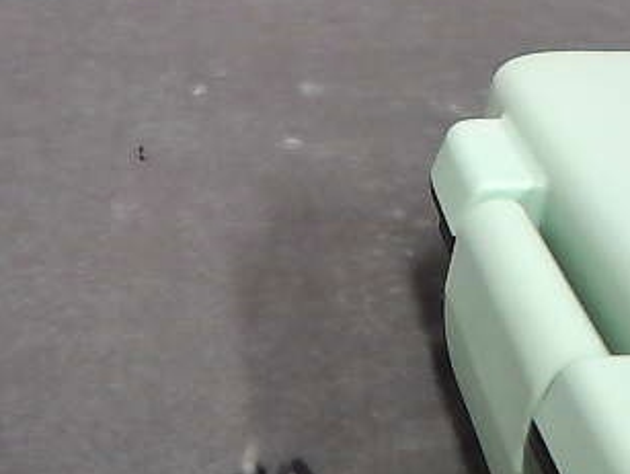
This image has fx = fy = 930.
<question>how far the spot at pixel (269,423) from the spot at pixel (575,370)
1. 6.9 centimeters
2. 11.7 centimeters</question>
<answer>2</answer>
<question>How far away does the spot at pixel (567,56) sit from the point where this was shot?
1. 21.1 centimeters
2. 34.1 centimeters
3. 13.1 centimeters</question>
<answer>2</answer>
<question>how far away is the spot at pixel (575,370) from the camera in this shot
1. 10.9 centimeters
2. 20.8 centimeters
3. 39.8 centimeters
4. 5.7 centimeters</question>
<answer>2</answer>
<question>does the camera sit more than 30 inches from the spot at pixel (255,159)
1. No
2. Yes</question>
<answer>1</answer>
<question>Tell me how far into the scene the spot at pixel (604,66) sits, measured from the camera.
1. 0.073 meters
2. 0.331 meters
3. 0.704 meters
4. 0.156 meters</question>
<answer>2</answer>
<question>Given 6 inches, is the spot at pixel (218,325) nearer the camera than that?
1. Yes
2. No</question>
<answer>2</answer>
